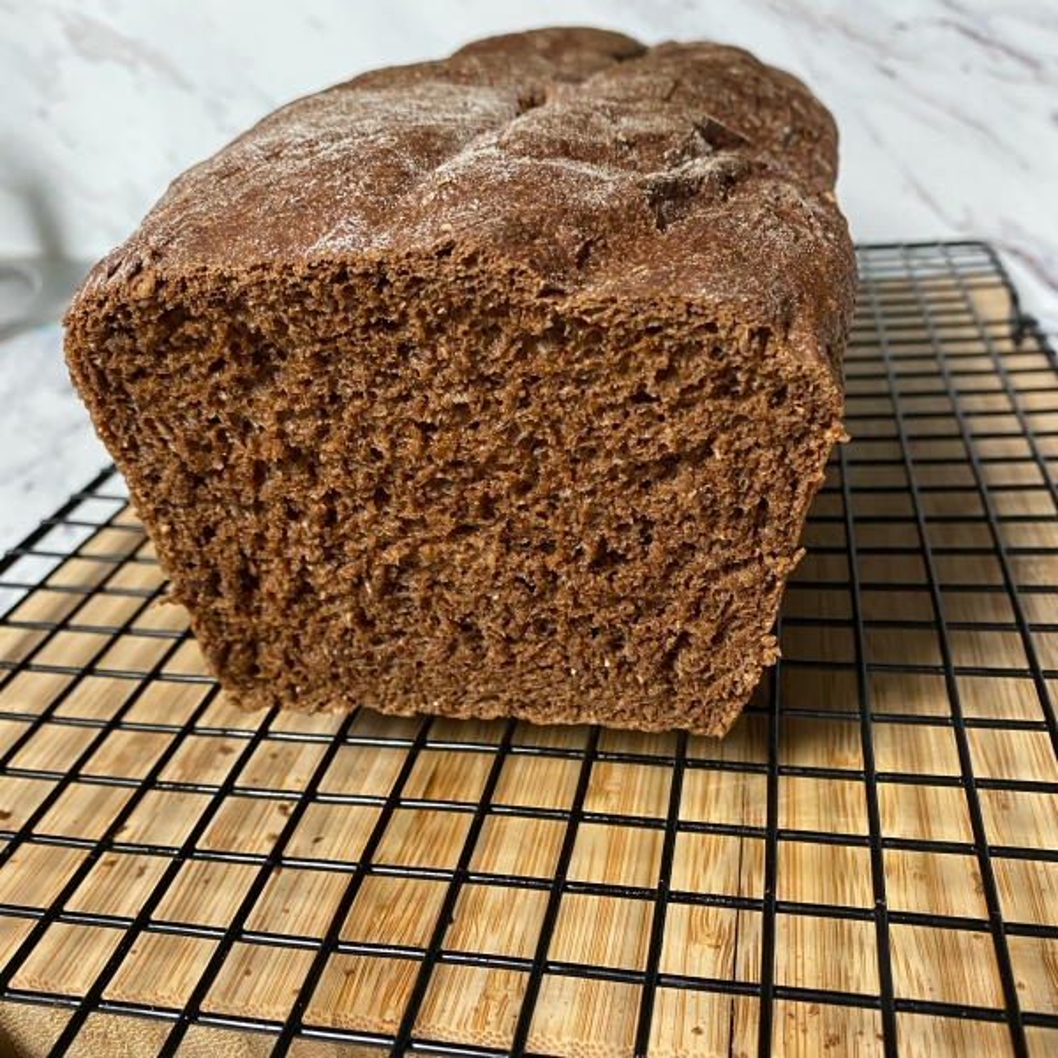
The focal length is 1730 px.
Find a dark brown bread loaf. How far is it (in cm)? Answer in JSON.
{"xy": [491, 383], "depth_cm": 24.9}
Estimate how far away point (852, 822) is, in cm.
26.4
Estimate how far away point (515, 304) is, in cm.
23.9
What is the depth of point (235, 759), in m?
0.289
